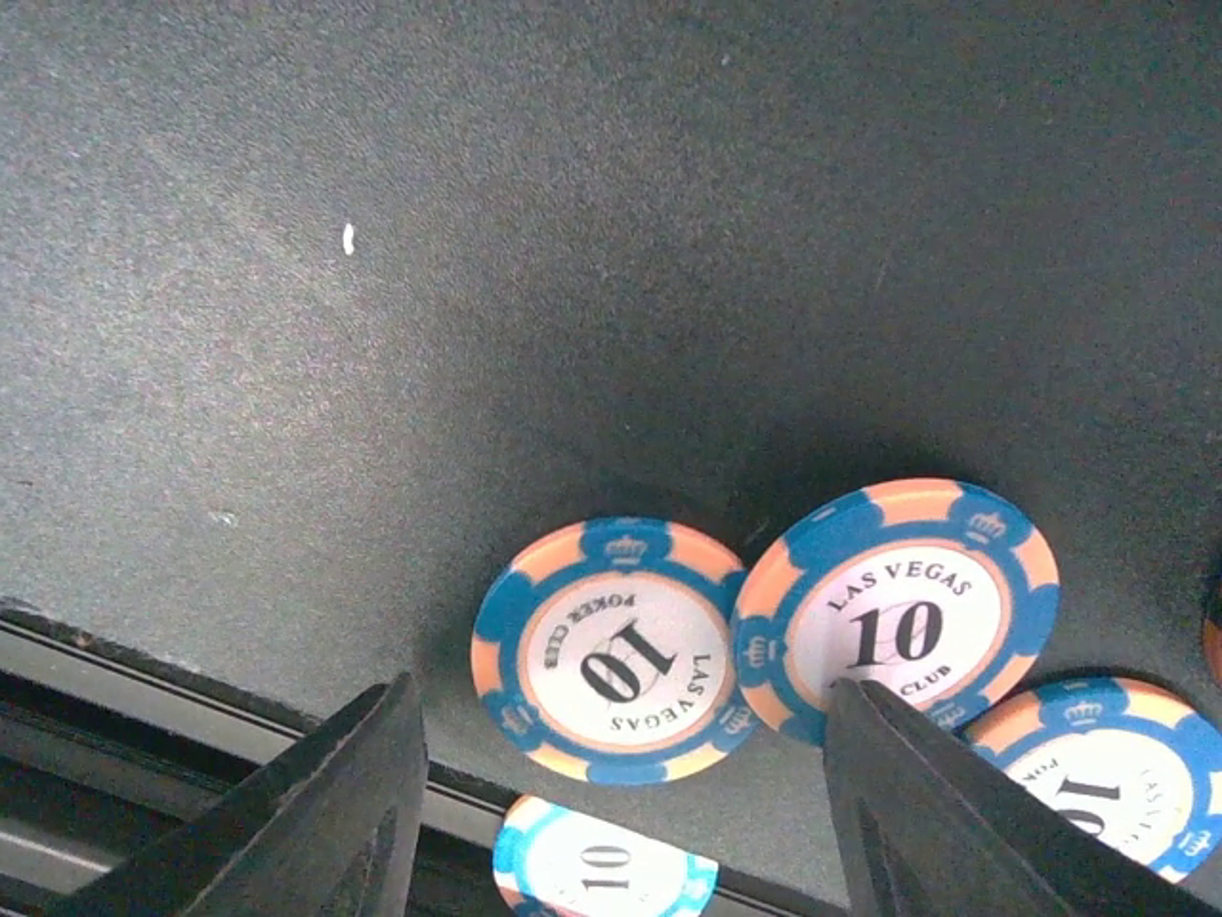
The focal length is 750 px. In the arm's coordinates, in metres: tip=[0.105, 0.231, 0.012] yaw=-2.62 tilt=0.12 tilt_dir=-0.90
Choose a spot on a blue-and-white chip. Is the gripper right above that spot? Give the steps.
Blue-and-white chip: pixel (913, 587)
Spot straight below the gripper: (625, 703)
Gap right in the image ≈ 0.035 m
Gap up in the image ≈ 0.019 m
Image right, in the arm's axes = (cos(yaw), sin(yaw)) = (cos(-2.62), sin(-2.62)) = (-0.867, -0.498)
Image up, in the arm's axes = (-sin(yaw), cos(yaw)) = (0.498, -0.867)
Move = gap right × image right + gap up × image up = 0.035 × (-0.867, -0.498) + 0.019 × (0.498, -0.867) = (-0.021, -0.034) m
New position = tip + move = (0.105, 0.231) + (-0.021, -0.034) = (0.084, 0.197) m
Distance to move = √((-0.021)² + (-0.034)²) = 0.040 m
Lined up (within 0.02 m)? 0.040 ≥ 0.02, so no
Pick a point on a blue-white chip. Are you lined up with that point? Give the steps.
Blue-white chip: pixel (600, 644)
Spot straight below the gripper: (625, 703)
Gap right in the image ≈ -0.003 m
Gap up in the image ≈ 0.009 m
Image right, in the arm's axes = (cos(yaw), sin(yaw)) = (cos(-2.62), sin(-2.62)) = (-0.867, -0.498)
Image up, in the arm's axes = (-sin(yaw), cos(yaw)) = (0.498, -0.867)
Move = gap right × image right + gap up × image up = -0.003 × (-0.867, -0.498) + 0.009 × (0.498, -0.867) = (0.007, -0.006) m
New position = tip + move = (0.105, 0.231) + (0.007, -0.006) = (0.112, 0.225) m
Distance to move = √(0.007² + (-0.006)²) = 0.009 m
Lined up (within 0.02 m)? 0.009 < 0.02, so yes
